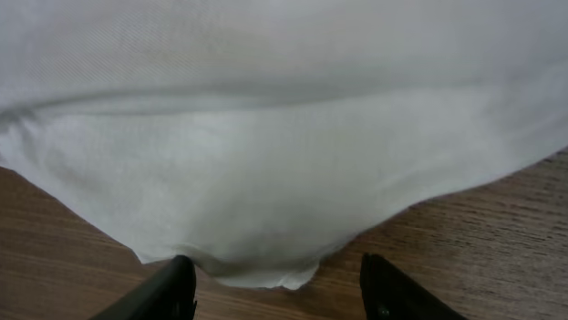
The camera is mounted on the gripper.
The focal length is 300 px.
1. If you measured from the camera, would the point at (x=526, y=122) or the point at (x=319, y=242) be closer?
The point at (x=526, y=122)
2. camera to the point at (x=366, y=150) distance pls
Roughly 3.9 inches
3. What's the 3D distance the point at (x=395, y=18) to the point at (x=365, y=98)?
Roughly 1.0 inches
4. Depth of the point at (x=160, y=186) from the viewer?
Roughly 4.7 inches
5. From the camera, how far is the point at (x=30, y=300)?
Roughly 6.1 inches
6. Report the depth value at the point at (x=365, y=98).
Roughly 3.8 inches
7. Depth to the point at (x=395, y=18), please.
Roughly 3.4 inches
